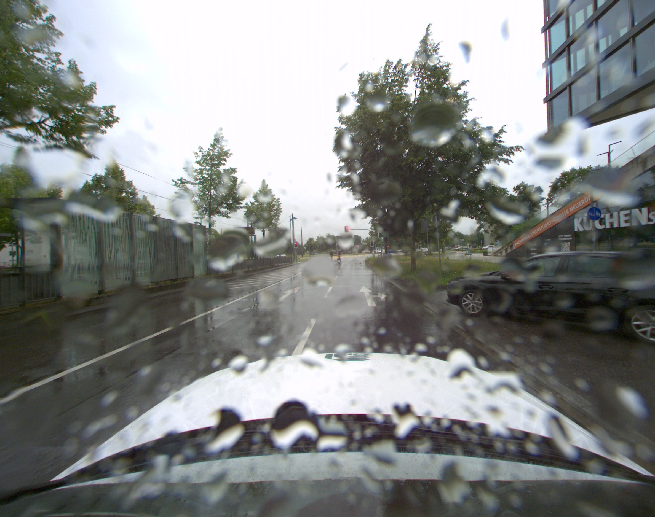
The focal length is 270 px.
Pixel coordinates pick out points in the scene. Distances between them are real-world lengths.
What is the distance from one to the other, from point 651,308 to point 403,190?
1116cm

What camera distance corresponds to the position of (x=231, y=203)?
54.3ft

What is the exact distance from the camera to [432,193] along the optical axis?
42.9 ft

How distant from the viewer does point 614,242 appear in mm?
36082

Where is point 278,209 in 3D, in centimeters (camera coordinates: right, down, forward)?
(-450, -453, 2498)

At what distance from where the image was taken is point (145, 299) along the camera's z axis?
9.35m

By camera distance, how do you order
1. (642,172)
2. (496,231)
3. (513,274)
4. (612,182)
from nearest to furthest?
(513,274), (642,172), (612,182), (496,231)

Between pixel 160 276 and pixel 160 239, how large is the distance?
59.2 inches

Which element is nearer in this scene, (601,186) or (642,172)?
(642,172)

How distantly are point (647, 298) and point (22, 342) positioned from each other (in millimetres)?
12258

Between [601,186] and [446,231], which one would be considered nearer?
[601,186]

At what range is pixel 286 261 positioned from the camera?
33026 millimetres

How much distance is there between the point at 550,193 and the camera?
2683 inches

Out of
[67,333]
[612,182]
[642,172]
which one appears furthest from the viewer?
[612,182]

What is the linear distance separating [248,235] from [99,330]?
14926 mm

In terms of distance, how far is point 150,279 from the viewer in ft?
35.3

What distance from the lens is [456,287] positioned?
6205 mm

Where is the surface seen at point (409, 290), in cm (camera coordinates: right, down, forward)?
(313, 120, 1004)

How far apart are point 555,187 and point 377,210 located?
72.2m

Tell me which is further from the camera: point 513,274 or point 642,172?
point 642,172

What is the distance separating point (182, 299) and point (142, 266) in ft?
8.46

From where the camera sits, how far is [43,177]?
17.3 metres

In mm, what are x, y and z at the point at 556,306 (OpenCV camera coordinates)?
(4185, 874, 4674)
